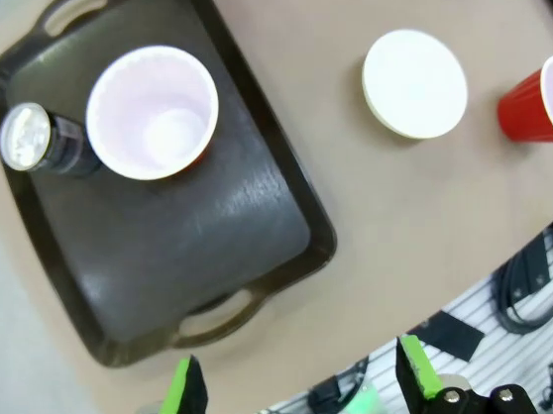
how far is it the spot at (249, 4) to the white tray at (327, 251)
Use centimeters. not in frame
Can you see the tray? yes
